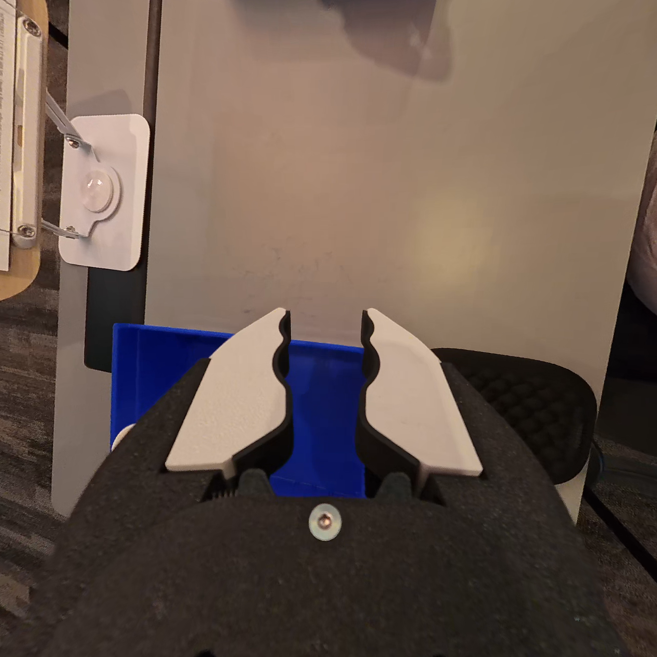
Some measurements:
| deeper object, the spot at x=91, y=238 vs the spot at x=515, y=217 | The spot at x=91, y=238 |
| farther from camera (the spot at x=174, y=243 vs the spot at x=313, y=67) | The spot at x=174, y=243 |
| d(the spot at x=313, y=67, the spot at x=654, y=176) | 0.413 m |
| the spot at x=563, y=91 camera distance | 0.273 m |
| measured depth of the spot at x=576, y=374 | 0.274 m |
| distance from camera to the spot at x=654, y=176 | 0.312 m |
